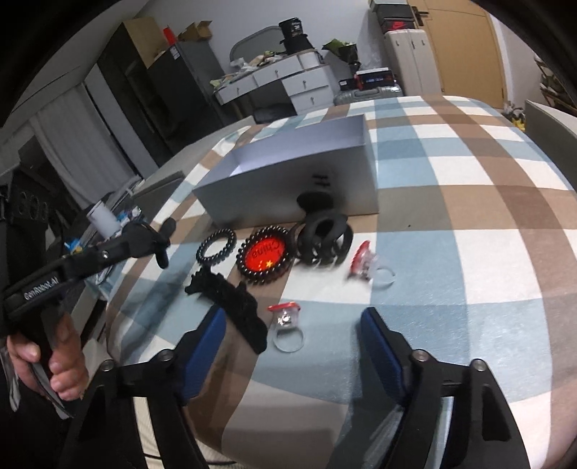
Query: What distance separates the bead-rimmed red badge from the camera? Use cm.
Result: 18.5 centimetres.
Query: I'd like the distance from the camera to the open grey box. Use cm.
Result: 18.2 centimetres.
Query: How far is the point at 246,314 from where the picture was taken? Use cm.
Result: 14.7 centimetres.
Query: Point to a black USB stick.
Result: Black USB stick not visible.
